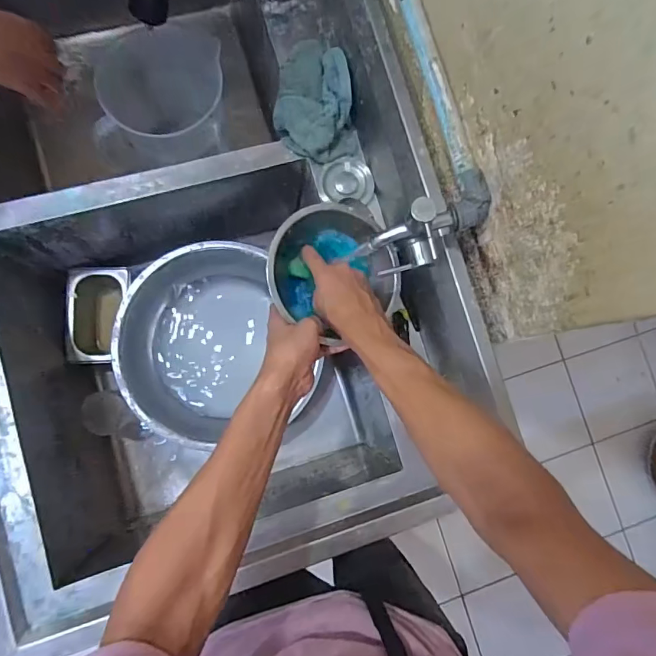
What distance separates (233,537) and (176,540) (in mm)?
50

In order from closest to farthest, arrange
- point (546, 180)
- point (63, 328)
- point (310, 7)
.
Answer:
1. point (546, 180)
2. point (310, 7)
3. point (63, 328)

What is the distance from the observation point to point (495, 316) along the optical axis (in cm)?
56.7

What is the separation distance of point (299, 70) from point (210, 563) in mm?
658

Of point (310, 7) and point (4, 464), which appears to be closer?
point (4, 464)

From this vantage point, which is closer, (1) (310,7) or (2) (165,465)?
(1) (310,7)

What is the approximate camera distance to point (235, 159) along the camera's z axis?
0.702m

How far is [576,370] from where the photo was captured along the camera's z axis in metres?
1.654

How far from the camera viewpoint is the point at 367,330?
493 mm

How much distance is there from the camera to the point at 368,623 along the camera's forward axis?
518 millimetres

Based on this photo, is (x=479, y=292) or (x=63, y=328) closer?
(x=479, y=292)

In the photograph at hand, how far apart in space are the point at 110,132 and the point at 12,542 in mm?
633

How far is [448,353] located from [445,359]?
19 mm

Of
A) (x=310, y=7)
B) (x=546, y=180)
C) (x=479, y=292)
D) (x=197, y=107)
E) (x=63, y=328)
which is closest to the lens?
(x=546, y=180)

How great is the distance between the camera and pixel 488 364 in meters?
0.549

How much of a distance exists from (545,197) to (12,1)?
0.961m

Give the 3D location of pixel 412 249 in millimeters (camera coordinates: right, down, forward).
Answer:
(94, -87, 501)

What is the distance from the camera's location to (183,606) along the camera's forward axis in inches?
13.90

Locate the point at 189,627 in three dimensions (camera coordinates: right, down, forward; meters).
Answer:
(-0.108, 0.233, 0.350)

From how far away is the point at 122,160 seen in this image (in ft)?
2.611

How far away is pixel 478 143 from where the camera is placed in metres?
0.498

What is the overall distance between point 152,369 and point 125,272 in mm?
201

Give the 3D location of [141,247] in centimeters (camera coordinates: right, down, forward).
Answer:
(-35.9, -15.5, 87.1)
